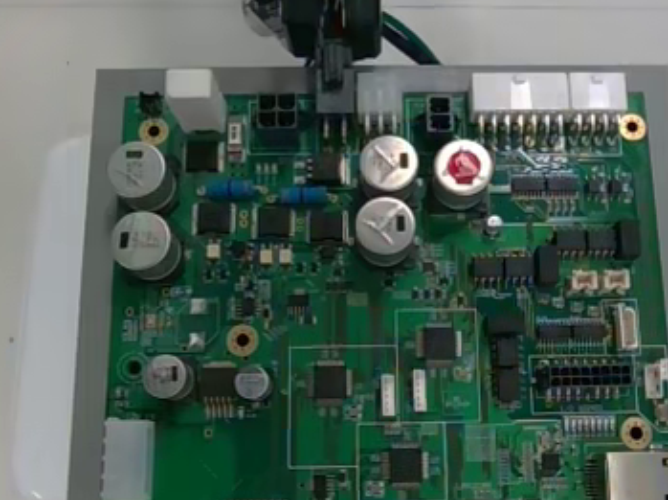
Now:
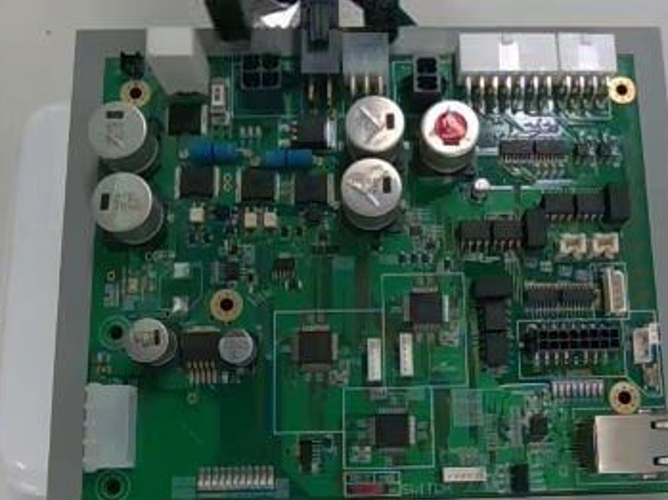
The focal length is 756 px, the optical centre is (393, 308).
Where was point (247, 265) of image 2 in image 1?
[263, 300]
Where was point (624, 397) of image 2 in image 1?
[636, 432]
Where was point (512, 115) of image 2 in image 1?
[523, 153]
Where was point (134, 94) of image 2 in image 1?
[153, 132]
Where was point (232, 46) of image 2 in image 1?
[248, 85]
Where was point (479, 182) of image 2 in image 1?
[492, 219]
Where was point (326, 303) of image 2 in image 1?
[340, 339]
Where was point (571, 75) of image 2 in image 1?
[582, 113]
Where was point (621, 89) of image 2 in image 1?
[631, 126]
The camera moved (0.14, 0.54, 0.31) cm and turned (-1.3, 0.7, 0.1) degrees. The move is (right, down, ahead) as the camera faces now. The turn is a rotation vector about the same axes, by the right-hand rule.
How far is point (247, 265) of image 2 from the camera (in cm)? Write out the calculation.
Same point in image 1: (263, 300)
Lens distortion: small
Without the rotation = (263, 300) rotated by (1.3, -0.7, -0.1) degrees = (253, 283)
Disparity in y = 283 − 265 = 18 px
Pixels from centre = 283 − 308 = -25 px
Depth = (focal length × move down − pixels from centre × move ahead) / disparity = (756 × 0.54 − (-25) × 0.31) / 18 = (408.24 − (-7.75)) / 18 = 415.99 / 18 = 23.1 cm
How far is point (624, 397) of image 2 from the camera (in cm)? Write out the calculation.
Same point in image 1: (636, 432)
Lens distortion: small
Without the rotation = (636, 432) rotated by (1.3, -0.7, -0.1) degrees = (625, 414)
Disparity in y = 414 − 397 = 17 px
Pixels from centre = 414 − 308 = 106 px
Depth = (focal length × move down − pixels from centre × move ahead) / disparity = (756 × 0.54 − 106 × 0.31) / 17 = (408.24 − 32.86) / 17 = 375.38 / 17 = 22.1 cm
